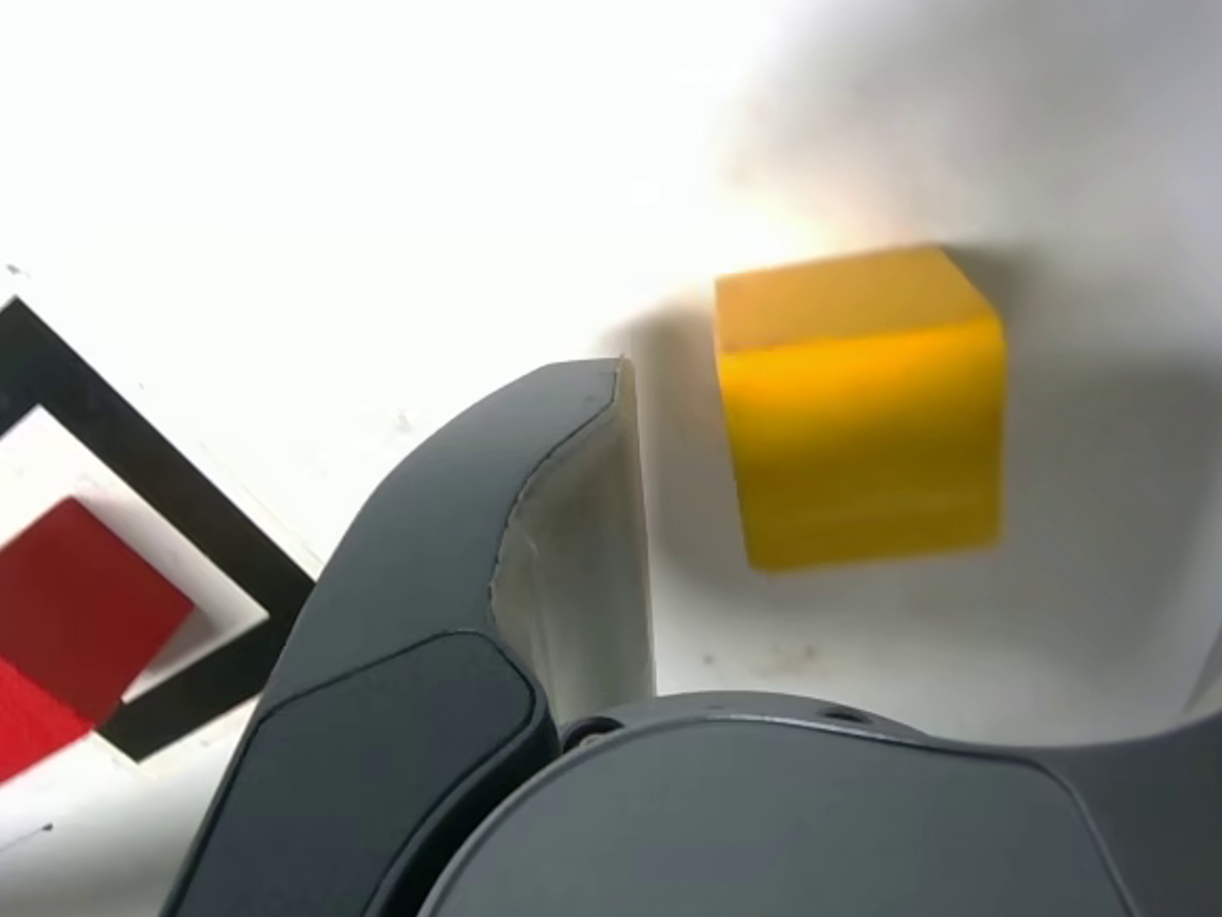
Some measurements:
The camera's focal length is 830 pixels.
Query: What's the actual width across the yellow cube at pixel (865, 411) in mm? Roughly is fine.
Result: ~41 mm.
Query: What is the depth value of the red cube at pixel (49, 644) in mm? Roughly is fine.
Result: ~173 mm.
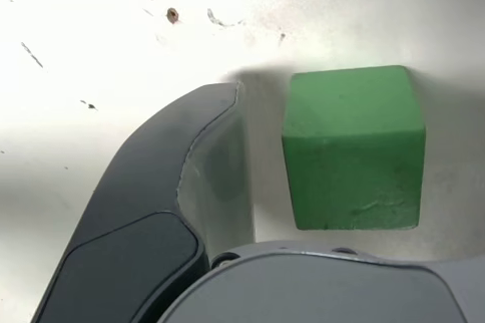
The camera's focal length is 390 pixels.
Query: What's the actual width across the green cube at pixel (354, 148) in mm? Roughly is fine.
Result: ~39 mm.
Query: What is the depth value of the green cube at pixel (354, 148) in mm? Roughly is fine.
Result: ~110 mm.
